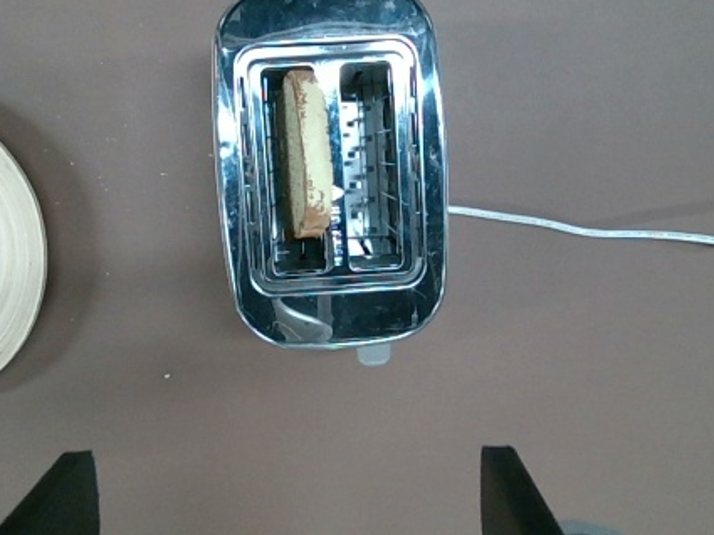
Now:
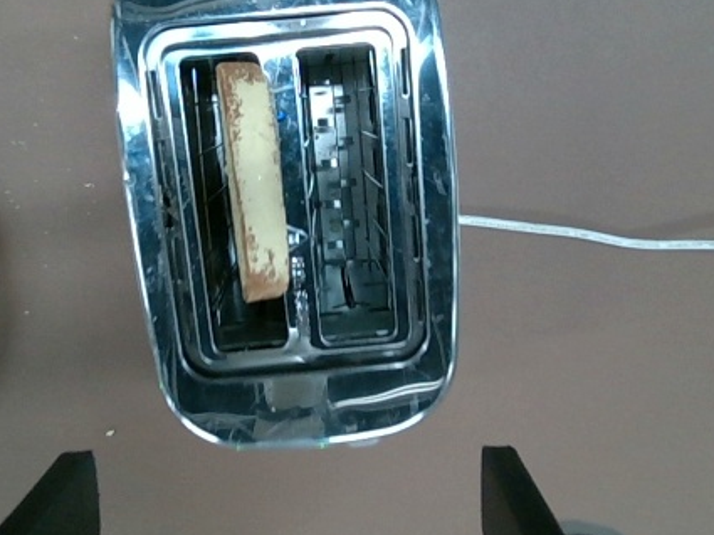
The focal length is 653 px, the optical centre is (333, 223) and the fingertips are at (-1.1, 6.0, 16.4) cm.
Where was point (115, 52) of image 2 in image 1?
[216, 63]
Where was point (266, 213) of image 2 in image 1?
[320, 166]
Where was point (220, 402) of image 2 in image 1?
[276, 310]
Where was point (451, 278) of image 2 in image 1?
[441, 226]
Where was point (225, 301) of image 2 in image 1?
[280, 246]
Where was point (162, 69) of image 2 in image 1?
[248, 76]
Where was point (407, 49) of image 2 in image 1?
[414, 67]
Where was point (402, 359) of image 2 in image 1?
[406, 283]
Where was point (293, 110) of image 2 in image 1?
[335, 105]
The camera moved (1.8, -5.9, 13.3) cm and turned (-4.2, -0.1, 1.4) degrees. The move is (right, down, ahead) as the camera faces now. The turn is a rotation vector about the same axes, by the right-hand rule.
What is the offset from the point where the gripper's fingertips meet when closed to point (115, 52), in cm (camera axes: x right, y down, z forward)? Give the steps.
Same point in image 1: (216, 63)
Lens distortion: small
Without the rotation = (216, 63) rotated by (4.2, 0.1, -1.4) degrees = (210, 14)
Shift in x = 210 - 115 = 95 px
Pixels from centre = 210 - 333 = -123 px
Depth = (focal length * move right - pixels from centre * move ahead) / shift = (653 * 1.8 - (-123) * 13.3) / 95 = (1175.4 - (-1635.9)) / 95 = 2811.3 / 95 = 29.6 cm
Right of the camera = (x - centre x) * depth / focal length = (115 - 333) * 29.6 / 653 = -9.9 cm
Down from the camera = (y - centre y) * depth / focal length = (52 - 223) * 29.6 / 653 = -7.8 cm
From the fingertips = (right, down, depth) - fingertips = (-9.9, -7.8, 29.6) - (-1.1, 6.0, 16.4) = (-8.8, -13.8, 13.2) cm
Would closing now pinch that exact spot? no
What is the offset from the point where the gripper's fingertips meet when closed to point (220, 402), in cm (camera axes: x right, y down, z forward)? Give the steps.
Same point in image 1: (276, 310)
Lens distortion: small
Without the rotation = (276, 310) rotated by (4.2, 0.1, -1.4) degrees = (279, 263)
Shift in y = 263 - 402 = -139 px
Pixels from centre = 263 - 223 = 40 px
Depth = (focal length * move down - pixels from centre * move ahead) / shift = (653 * (-5.9) - 40 * 13.3) / (-139) = (-3852.7 - 532) / (-139) = -4384.7 / (-139) = 31.5 cm
Right of the camera = (x - centre x) * depth / focal length = (220 - 333) * 31.5 / 653 = -5.5 cm
Down from the camera = (y - centre y) * depth / focal length = (402 - 223) * 31.5 / 653 = 8.6 cm
From the fingertips = (right, down, depth) - fingertips = (-5.5, 8.6, 31.5) - (-1.1, 6.0, 16.4) = (-4.4, 2.6, 15.1) cm
Would closing now pinch that exact spot? no
